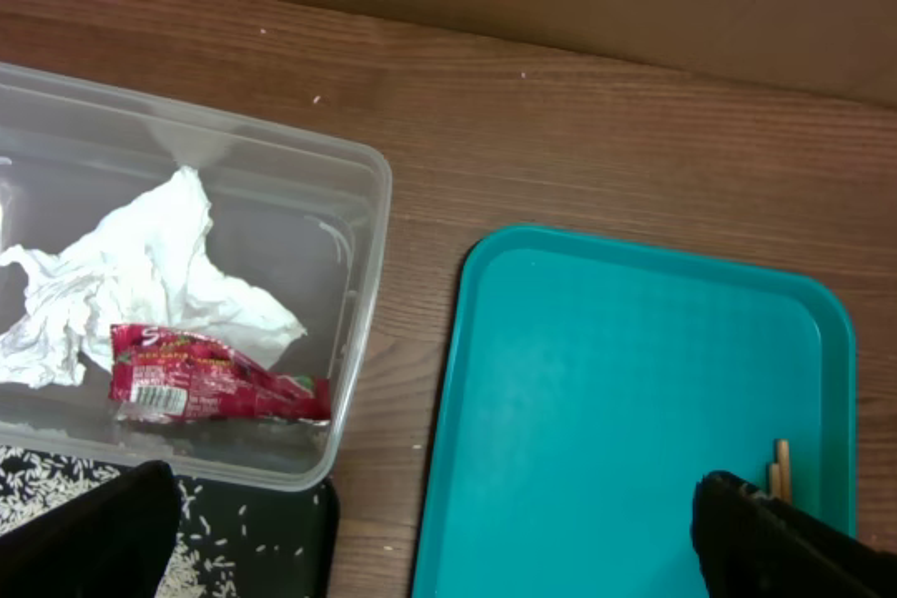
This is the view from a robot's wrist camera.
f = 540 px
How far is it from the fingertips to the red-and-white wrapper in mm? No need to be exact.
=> About 279 mm
